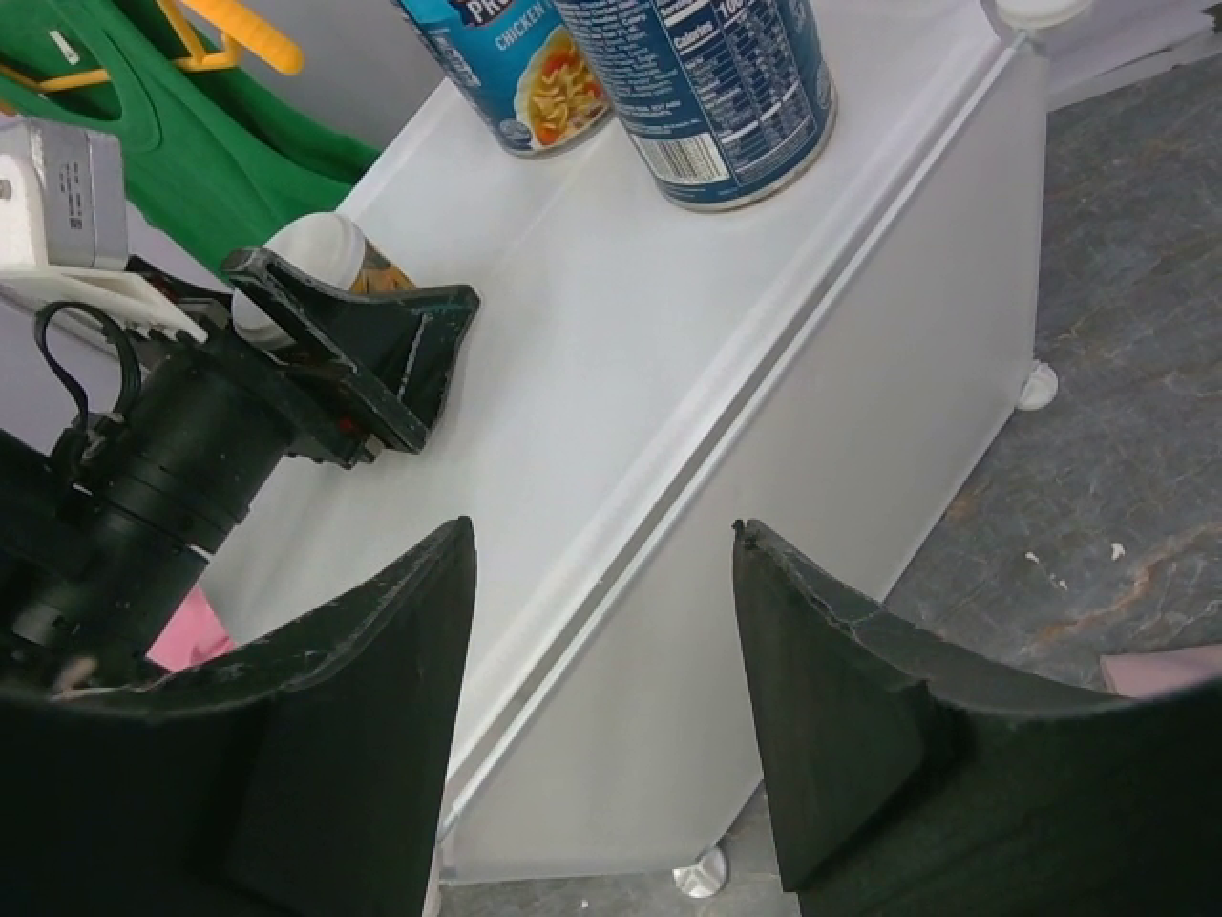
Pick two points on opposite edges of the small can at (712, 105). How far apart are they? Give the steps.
Real size ~ 9.0 cm
Endpoints: (613, 105), (835, 105)
Apparent size = 835 - 613 = 222 px
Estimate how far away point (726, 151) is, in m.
0.284
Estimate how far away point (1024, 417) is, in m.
0.522
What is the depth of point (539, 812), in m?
0.285
